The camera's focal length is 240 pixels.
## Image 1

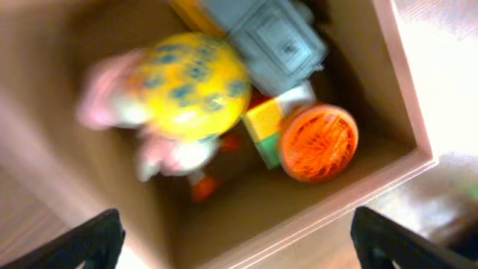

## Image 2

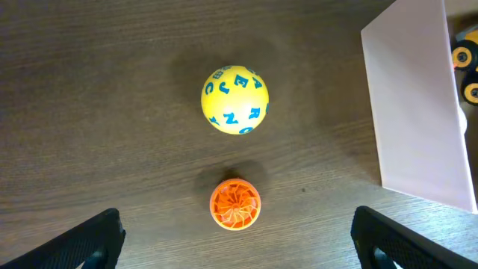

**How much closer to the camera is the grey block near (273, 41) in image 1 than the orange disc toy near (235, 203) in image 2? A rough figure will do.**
101 millimeters

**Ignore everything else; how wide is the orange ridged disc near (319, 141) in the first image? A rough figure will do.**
approximately 54 millimeters

